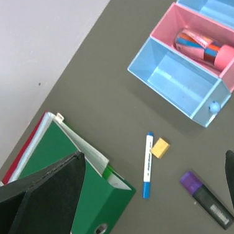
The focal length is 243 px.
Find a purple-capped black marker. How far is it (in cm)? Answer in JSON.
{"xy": [210, 198], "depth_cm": 38.6}
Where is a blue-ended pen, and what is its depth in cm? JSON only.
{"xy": [148, 164], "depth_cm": 45.5}
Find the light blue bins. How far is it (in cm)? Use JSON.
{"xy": [181, 82], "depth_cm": 46.9}
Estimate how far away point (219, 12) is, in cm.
47.0
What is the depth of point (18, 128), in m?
0.644
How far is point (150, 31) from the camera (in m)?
0.541
